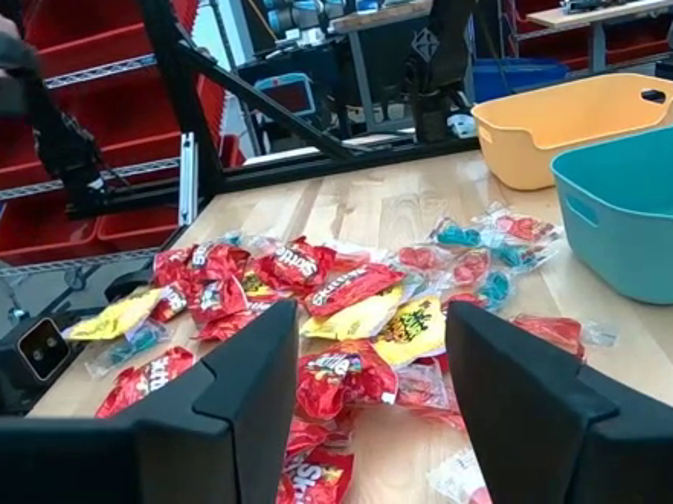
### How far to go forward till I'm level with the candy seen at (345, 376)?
14.7 centimeters

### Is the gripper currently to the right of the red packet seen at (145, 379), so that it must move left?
yes

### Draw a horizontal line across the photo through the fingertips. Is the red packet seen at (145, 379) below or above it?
below

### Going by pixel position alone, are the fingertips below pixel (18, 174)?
yes

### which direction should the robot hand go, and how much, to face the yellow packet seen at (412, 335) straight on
5.0 centimeters right / 13.4 centimeters down

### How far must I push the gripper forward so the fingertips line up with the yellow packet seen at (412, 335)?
20.5 centimeters

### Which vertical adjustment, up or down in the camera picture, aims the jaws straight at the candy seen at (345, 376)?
down

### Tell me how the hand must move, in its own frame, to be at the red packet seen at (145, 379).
14.9 centimeters left / 18.1 centimeters down / 21.7 centimeters forward

